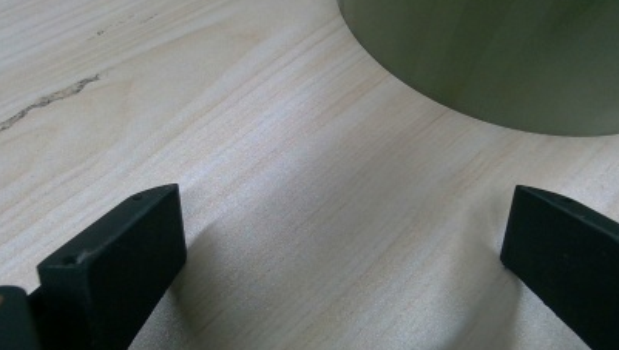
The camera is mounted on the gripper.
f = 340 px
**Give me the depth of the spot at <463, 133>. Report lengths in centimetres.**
roughly 11.7cm

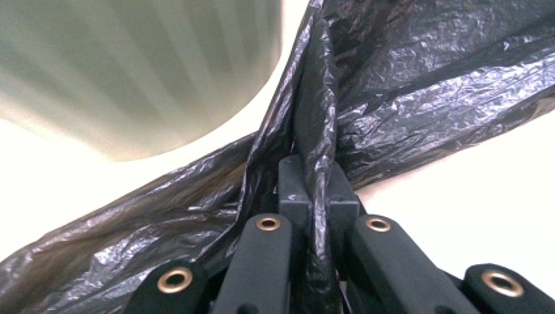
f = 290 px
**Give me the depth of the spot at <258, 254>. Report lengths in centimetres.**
roughly 6.0cm

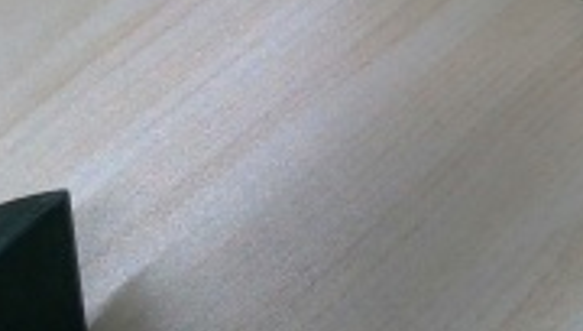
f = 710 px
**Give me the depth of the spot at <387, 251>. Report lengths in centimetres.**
roughly 10.3cm

